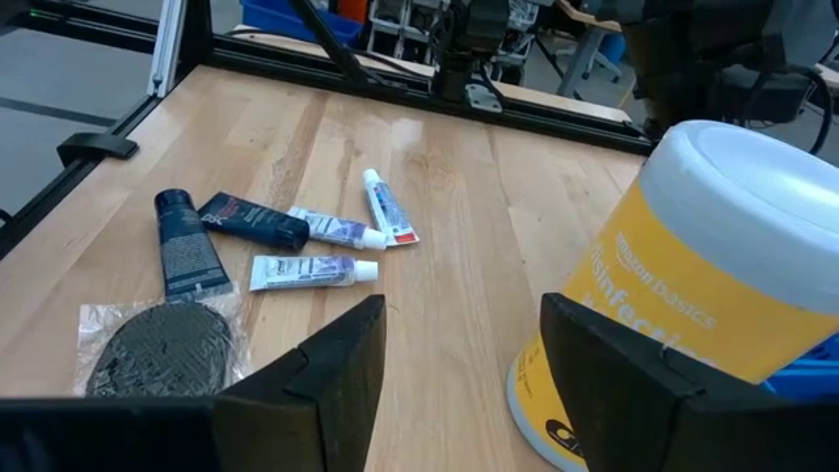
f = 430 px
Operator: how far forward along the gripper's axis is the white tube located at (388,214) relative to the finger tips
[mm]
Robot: 306mm
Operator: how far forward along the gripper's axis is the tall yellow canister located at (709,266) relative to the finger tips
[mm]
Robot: 60mm
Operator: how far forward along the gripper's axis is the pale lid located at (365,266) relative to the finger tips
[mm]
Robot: 228mm
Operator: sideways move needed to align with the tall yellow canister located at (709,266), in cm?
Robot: Right by 10.6cm
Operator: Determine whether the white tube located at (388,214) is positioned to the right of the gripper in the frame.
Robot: No
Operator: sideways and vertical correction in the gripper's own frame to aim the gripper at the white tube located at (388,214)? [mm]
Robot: Left by 44mm; down by 71mm
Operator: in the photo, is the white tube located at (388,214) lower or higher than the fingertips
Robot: Higher
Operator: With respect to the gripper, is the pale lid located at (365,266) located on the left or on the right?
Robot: Left
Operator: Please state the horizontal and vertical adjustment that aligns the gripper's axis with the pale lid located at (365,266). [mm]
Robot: Left by 59mm; down by 92mm
